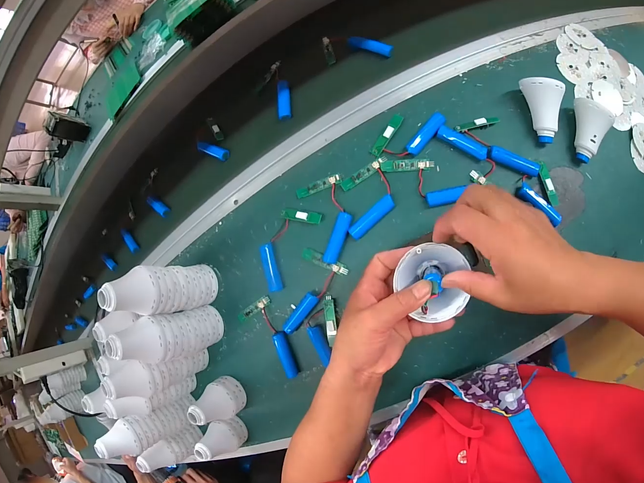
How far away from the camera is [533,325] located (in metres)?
0.30

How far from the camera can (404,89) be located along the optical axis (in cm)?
36.2

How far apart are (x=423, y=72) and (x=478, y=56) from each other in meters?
0.09

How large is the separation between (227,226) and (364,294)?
276mm

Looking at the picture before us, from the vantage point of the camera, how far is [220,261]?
450mm

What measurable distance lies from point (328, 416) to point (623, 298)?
271 millimetres

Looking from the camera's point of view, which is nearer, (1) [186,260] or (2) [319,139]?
(2) [319,139]

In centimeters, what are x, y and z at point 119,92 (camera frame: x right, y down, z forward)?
(-53.5, -40.2, 57.8)

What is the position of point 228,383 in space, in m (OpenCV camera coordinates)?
(-0.155, 0.222, 0.423)

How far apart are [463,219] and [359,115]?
0.26m

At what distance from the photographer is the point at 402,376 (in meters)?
0.36

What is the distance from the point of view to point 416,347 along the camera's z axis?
1.156ft

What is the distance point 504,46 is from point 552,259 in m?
0.36

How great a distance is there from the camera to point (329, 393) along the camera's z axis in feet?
0.79

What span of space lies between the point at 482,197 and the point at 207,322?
0.40m

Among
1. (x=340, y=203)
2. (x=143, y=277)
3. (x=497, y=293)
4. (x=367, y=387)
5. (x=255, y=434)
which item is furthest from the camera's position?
(x=255, y=434)

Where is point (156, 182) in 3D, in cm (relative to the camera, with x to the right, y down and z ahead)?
(-32.4, -12.2, 51.3)

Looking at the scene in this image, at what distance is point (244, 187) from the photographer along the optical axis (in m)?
0.44

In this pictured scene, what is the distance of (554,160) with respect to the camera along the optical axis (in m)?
0.30

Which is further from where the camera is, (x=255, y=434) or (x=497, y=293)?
(x=255, y=434)

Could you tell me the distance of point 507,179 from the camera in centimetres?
31.6

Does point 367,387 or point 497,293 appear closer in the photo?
point 497,293

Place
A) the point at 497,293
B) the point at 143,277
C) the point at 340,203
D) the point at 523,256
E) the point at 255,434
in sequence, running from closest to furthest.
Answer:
the point at 523,256 < the point at 497,293 < the point at 143,277 < the point at 340,203 < the point at 255,434
